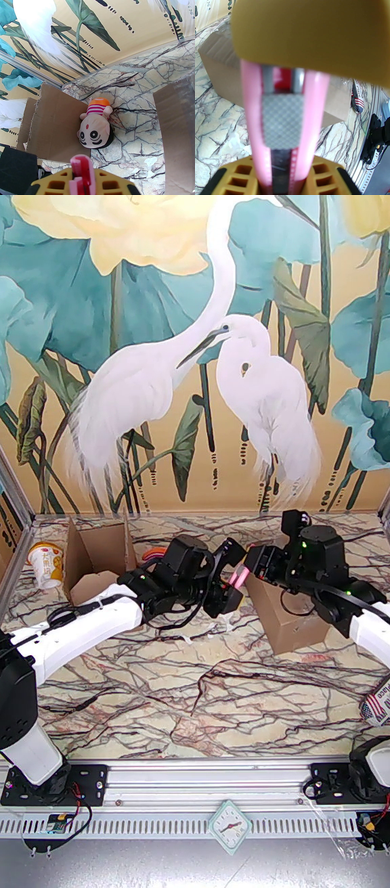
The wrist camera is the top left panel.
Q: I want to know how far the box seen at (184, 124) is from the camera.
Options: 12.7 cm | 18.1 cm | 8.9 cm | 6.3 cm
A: 12.7 cm
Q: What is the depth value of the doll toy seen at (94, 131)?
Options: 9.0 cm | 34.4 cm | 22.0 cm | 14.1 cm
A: 34.4 cm
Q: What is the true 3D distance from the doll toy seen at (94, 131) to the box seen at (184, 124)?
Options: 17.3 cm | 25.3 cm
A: 25.3 cm
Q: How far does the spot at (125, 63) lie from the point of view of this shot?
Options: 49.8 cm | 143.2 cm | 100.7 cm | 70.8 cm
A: 49.8 cm
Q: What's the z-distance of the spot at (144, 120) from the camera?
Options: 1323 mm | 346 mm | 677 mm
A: 346 mm
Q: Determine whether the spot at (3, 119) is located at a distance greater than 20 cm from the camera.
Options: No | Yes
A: Yes
